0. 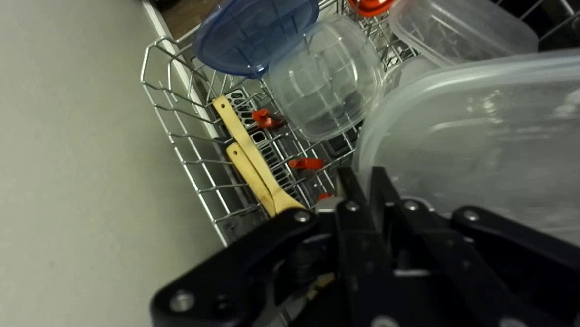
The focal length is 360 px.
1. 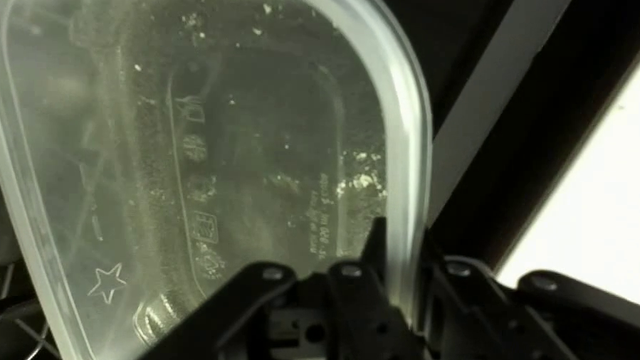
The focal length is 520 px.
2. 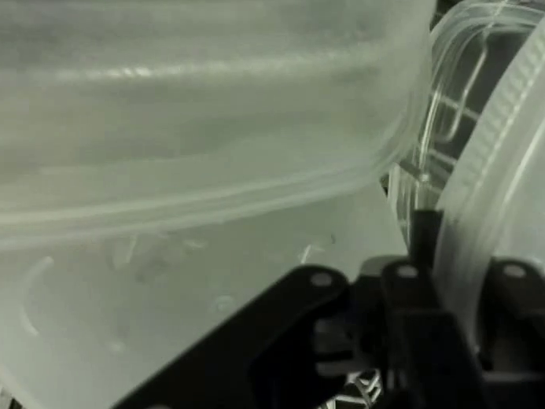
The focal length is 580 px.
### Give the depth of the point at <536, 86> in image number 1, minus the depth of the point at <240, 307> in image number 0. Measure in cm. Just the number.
13.9

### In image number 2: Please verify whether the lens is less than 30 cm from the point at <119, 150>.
Yes

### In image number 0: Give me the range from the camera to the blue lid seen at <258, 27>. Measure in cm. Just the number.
50.2

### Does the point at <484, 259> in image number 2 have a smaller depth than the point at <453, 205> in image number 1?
Yes

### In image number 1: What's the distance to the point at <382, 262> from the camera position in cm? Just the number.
13.7

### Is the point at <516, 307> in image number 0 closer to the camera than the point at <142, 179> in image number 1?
Yes

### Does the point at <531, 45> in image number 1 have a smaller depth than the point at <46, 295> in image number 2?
No

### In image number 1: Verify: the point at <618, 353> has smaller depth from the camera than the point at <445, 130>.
Yes

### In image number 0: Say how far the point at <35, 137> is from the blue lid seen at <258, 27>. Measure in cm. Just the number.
30.8

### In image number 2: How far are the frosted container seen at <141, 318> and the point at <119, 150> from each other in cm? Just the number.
6.5

